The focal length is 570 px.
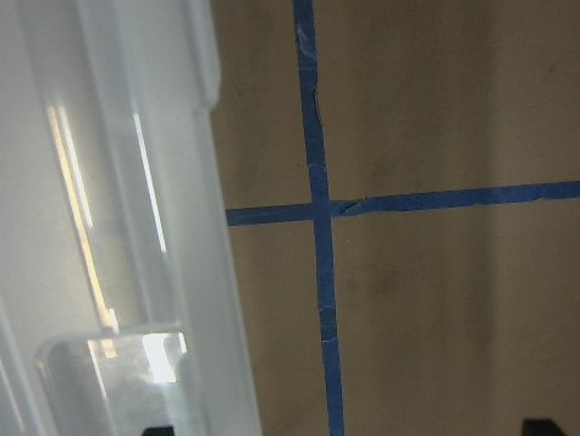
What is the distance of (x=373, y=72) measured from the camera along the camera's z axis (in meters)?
0.29

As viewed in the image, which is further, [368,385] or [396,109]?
[368,385]

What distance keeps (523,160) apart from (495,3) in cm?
8.3

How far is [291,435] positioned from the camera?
1.210 feet

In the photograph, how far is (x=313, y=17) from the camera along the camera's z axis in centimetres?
28.2

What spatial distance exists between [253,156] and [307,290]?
8.5cm

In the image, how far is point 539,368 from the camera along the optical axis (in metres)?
0.35

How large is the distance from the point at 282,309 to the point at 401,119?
13.0cm

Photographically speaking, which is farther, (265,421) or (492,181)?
(265,421)

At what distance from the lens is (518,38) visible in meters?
0.28

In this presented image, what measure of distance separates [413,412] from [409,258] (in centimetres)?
10.9

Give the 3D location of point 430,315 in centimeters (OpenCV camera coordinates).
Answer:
(8.4, 5.9, 33.8)

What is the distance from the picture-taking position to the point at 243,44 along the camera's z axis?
287 millimetres

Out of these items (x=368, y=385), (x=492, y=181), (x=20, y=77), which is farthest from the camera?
(x=368, y=385)

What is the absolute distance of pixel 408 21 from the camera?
28.2 centimetres

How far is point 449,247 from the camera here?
1.058ft

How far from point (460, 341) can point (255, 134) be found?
0.577 feet

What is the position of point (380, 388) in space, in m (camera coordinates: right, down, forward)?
(0.057, 0.108, 0.356)

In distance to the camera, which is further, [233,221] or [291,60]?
[233,221]

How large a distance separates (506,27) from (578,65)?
4.3cm

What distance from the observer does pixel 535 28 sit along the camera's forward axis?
28.2 centimetres

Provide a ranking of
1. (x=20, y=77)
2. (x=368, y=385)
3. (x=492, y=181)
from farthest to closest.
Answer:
(x=368, y=385), (x=492, y=181), (x=20, y=77)

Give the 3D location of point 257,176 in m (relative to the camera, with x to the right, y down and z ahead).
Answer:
(-0.018, -0.023, 0.310)
